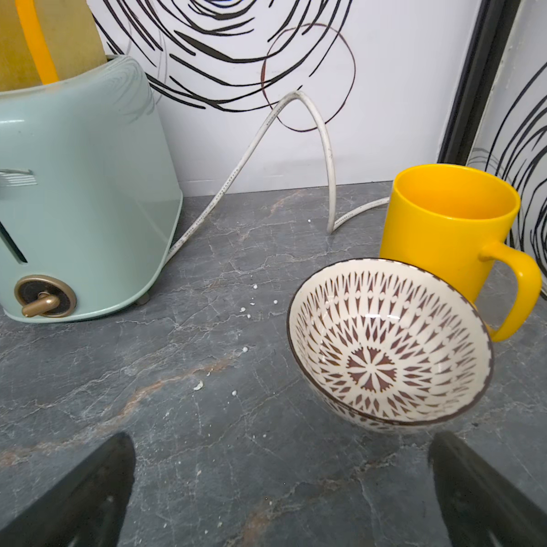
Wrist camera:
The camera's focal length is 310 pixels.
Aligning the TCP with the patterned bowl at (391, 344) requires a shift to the right.
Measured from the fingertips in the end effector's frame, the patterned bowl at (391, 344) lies 7.6 cm right, 5.4 cm down and 11.3 cm forward.
